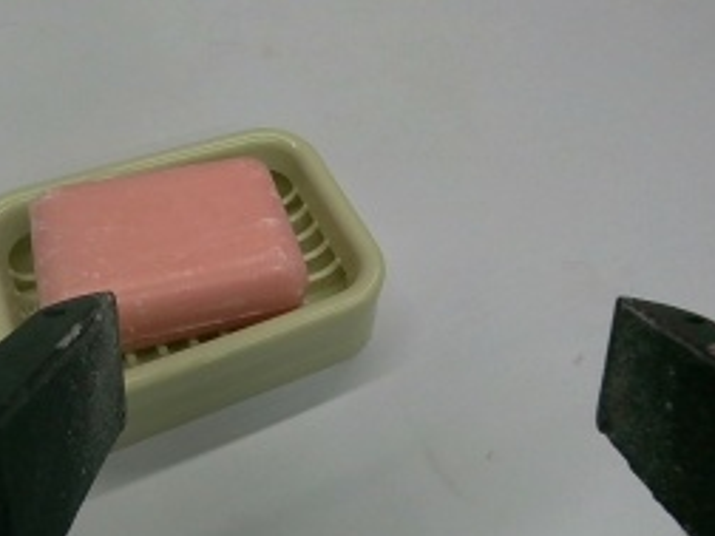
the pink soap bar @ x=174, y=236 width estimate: 7cm
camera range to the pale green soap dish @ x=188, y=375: 18cm
